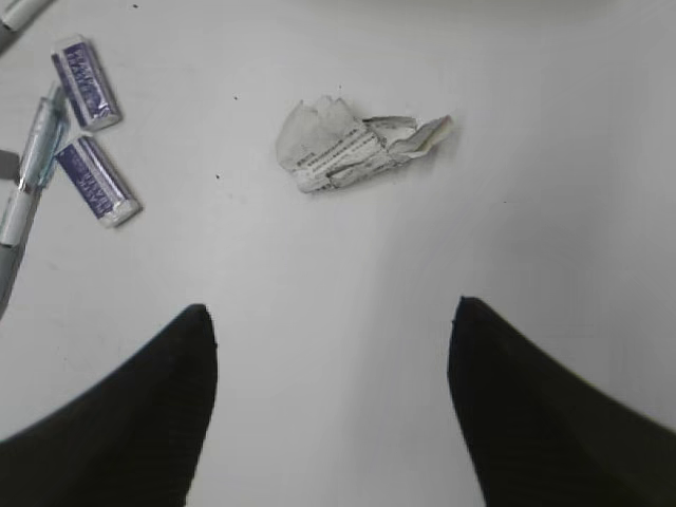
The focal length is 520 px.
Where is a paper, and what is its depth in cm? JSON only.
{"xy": [330, 148], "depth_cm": 27.4}
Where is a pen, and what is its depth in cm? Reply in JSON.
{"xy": [36, 169], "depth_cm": 29.1}
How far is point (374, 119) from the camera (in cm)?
28.3
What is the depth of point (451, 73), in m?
0.28
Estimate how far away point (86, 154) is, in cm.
28.0
